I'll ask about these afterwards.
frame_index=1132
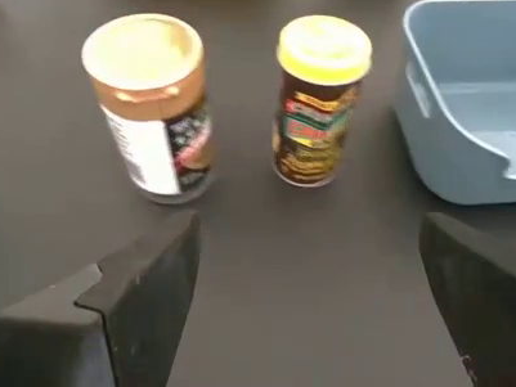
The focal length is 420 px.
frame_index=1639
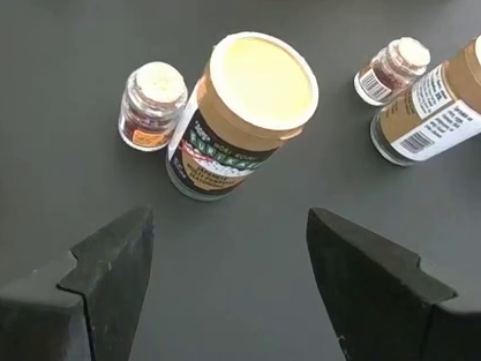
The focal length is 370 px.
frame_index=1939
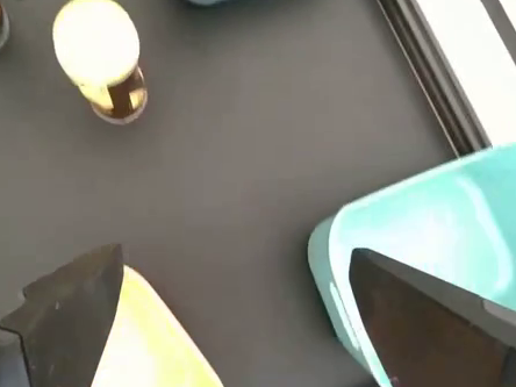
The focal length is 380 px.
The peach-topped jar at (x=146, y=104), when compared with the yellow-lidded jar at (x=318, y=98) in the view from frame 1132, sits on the left.
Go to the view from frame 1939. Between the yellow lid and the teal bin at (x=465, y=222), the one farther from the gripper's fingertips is the teal bin.
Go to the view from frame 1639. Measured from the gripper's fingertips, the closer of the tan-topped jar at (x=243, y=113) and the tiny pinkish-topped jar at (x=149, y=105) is the tan-topped jar.
